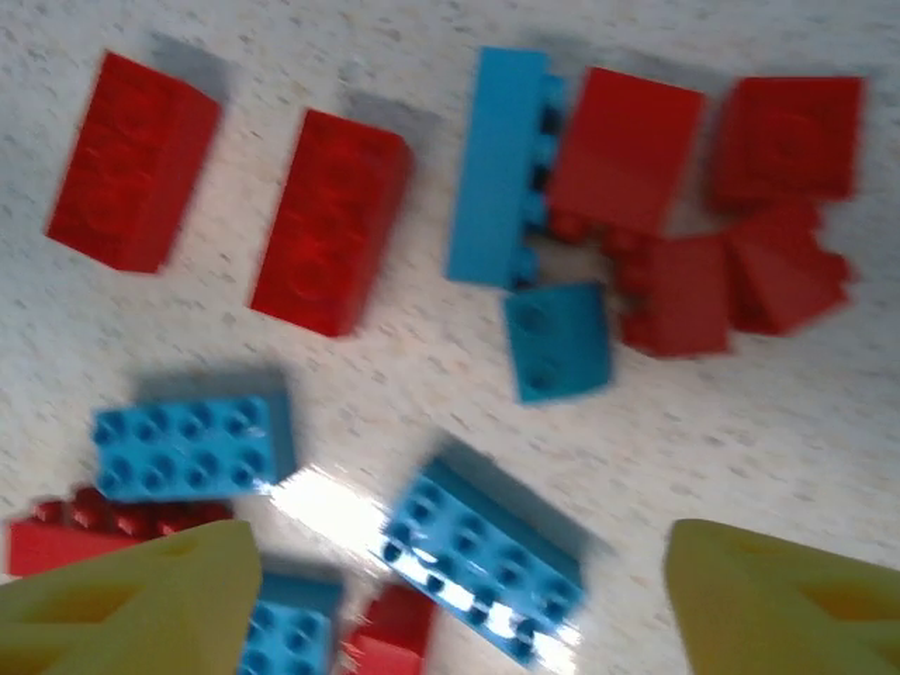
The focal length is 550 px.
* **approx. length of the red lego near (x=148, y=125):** 0.06 m
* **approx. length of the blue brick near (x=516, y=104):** 0.06 m
